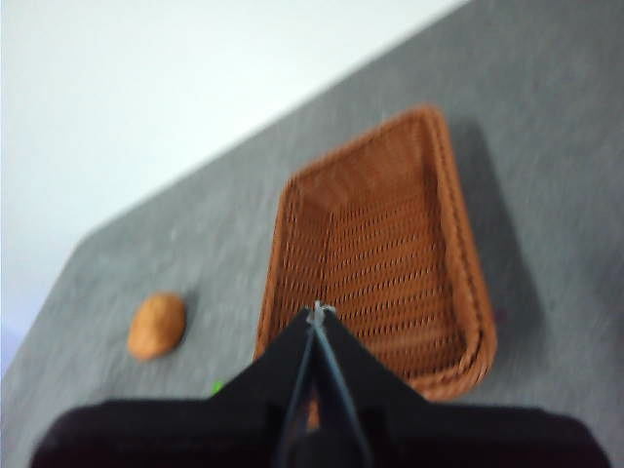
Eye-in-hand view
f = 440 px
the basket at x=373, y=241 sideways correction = right 54 mm
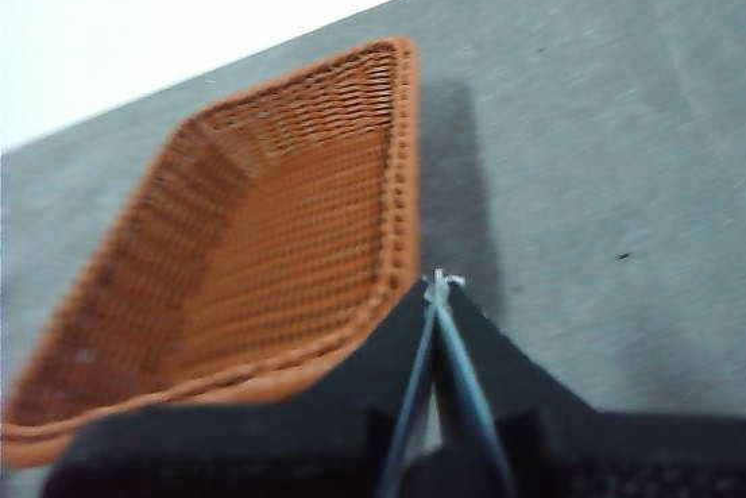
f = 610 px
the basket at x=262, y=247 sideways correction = left 111 mm
